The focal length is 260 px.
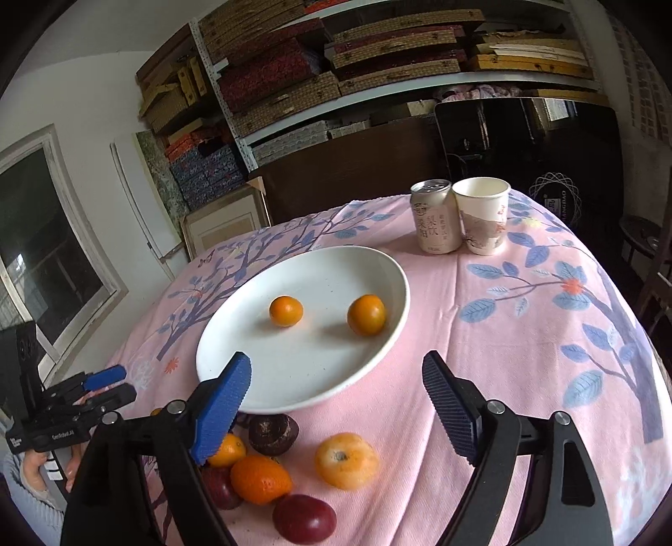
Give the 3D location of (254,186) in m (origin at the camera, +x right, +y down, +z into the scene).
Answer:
(-0.410, -0.492, 1.157)

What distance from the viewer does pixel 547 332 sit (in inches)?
6.55

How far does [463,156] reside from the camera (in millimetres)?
832

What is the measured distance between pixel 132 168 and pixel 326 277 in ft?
5.037

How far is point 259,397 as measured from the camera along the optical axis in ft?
0.730

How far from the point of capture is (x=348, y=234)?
464mm

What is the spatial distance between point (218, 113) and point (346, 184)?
1.087 meters

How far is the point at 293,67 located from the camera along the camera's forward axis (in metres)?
0.759

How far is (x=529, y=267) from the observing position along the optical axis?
0.761 ft

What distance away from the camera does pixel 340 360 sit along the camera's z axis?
0.238m

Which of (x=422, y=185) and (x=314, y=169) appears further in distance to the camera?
(x=314, y=169)

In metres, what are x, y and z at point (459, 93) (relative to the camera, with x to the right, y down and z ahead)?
(0.526, -0.835, 0.797)

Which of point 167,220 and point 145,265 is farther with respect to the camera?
point 167,220

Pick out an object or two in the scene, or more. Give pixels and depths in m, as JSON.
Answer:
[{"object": "pink tablecloth", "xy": [525, 327], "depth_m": 0.184}, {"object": "can", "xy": [434, 219], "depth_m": 0.298}]

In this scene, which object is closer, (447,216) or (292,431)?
(292,431)

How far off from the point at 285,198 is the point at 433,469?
125.1 cm

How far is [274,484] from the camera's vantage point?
0.131 m

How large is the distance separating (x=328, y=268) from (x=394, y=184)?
0.843 meters
